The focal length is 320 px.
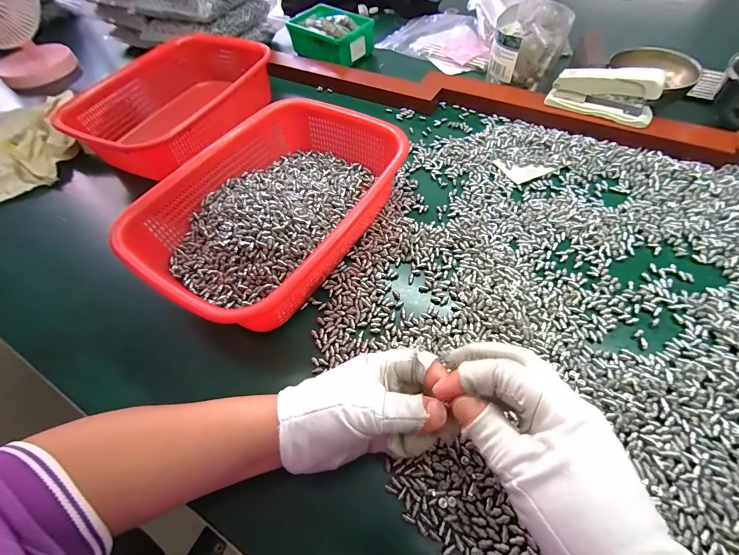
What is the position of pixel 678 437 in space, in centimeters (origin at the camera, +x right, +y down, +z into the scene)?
(23.4, 12.1, 24.5)

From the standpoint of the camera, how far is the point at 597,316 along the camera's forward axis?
302mm

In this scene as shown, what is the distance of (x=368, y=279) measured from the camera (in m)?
0.341

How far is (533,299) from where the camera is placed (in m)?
0.312

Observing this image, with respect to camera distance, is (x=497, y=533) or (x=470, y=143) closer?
(x=497, y=533)

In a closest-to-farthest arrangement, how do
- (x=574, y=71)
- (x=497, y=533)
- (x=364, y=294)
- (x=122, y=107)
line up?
(x=497, y=533), (x=364, y=294), (x=574, y=71), (x=122, y=107)

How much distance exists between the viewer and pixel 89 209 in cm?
53.7

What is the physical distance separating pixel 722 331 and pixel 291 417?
368 mm

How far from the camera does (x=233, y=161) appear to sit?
0.396 meters

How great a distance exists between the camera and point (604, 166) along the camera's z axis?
0.403m

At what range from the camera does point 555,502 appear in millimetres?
148

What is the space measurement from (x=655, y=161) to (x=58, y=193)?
795 mm

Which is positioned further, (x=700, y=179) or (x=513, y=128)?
(x=513, y=128)

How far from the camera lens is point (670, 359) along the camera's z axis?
0.903 feet

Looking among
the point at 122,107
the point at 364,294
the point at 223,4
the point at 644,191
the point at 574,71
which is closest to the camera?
the point at 364,294

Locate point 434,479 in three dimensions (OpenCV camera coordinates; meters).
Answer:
(0.048, 0.150, 0.239)

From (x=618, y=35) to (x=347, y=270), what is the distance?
2.576ft

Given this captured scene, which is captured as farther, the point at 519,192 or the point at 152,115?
the point at 152,115

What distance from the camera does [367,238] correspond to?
37.3 cm

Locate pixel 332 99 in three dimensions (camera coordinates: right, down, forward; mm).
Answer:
(-67, -319, 580)

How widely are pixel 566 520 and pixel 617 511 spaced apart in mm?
21

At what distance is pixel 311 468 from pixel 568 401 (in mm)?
159

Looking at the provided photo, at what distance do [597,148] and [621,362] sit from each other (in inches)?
11.12
